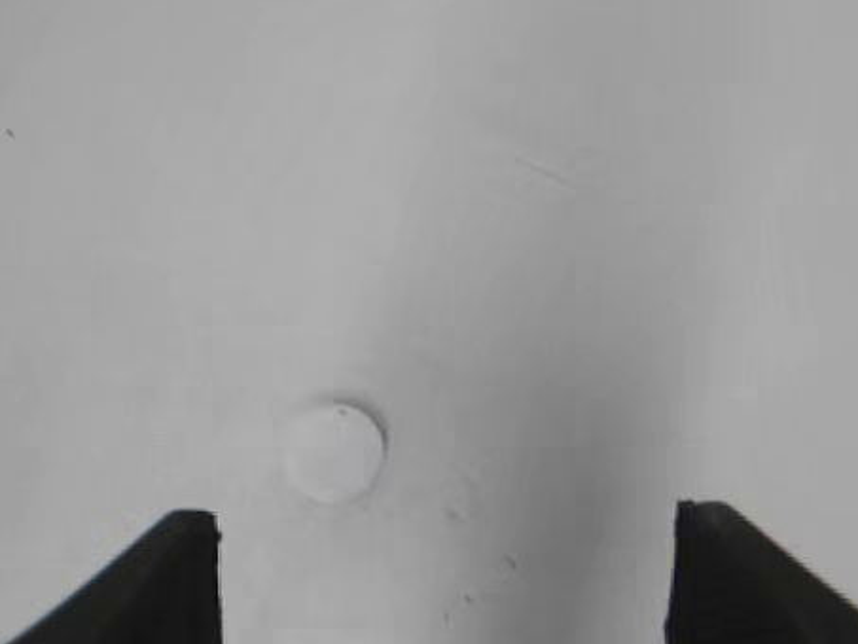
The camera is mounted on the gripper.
**Question:** would the cap at pixel (336,451) be more than 8 cm across
**Answer:** No

**Question:** How far from the camera would you say the cap at pixel (336,451) is? [centimetres]
**Answer:** About 36 cm

